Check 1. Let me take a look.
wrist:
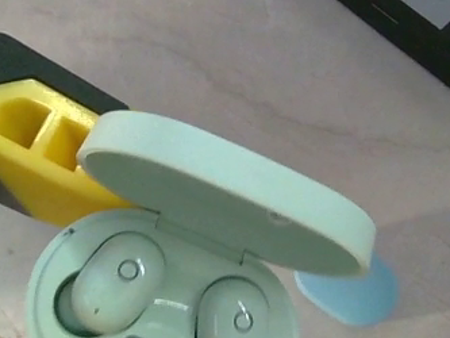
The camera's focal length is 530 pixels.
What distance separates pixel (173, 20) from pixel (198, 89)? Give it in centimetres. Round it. 6
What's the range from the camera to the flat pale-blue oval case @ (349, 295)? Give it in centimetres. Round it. 29
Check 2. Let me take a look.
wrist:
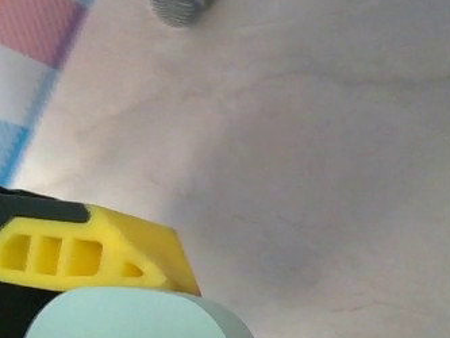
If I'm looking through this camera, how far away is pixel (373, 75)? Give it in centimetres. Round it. 36
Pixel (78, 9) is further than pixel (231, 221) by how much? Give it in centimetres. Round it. 27
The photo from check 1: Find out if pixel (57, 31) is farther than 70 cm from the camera No.
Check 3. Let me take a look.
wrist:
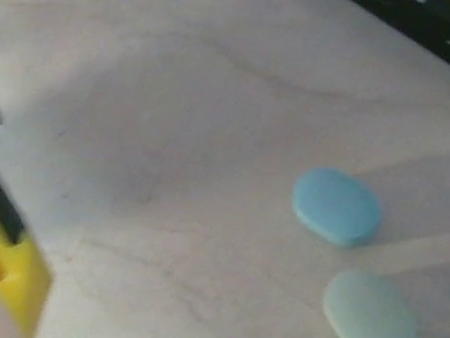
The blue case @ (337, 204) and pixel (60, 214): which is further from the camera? pixel (60, 214)
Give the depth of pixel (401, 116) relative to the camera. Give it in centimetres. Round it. 40
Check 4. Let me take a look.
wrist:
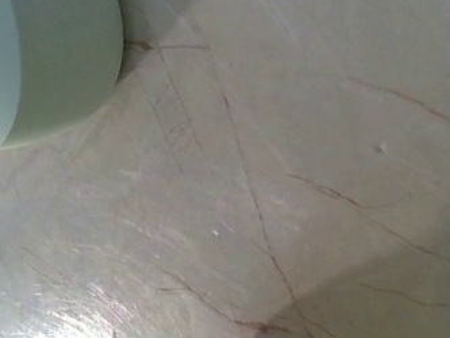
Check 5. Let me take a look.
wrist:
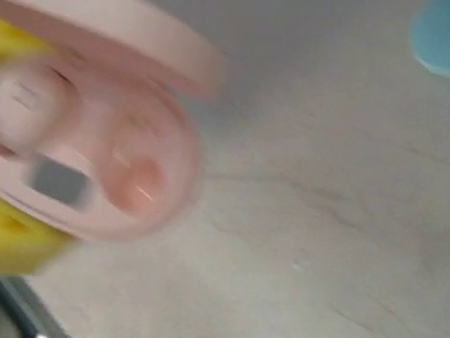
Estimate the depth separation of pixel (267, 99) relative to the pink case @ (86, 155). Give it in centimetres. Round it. 22
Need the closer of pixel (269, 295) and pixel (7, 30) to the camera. pixel (7, 30)
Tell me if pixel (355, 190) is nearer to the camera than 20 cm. No.
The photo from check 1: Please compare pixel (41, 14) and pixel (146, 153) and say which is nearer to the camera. pixel (146, 153)
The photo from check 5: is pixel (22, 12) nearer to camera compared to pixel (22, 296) Yes.
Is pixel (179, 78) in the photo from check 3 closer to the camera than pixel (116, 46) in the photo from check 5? No.
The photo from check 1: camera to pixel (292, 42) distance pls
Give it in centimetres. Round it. 39
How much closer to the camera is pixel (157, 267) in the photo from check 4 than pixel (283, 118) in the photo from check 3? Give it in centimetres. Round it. 31
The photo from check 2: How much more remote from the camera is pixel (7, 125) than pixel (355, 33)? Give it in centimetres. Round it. 30
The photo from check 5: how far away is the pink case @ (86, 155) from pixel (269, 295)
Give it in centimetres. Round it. 22
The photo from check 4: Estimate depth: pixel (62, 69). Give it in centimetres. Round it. 8
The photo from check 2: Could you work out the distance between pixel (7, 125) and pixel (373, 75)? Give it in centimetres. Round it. 49
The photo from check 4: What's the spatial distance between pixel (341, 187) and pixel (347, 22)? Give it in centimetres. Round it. 2
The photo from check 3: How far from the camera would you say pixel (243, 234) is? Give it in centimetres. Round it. 37
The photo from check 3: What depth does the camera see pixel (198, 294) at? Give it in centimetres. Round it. 36
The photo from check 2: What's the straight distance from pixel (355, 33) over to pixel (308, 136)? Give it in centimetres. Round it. 8
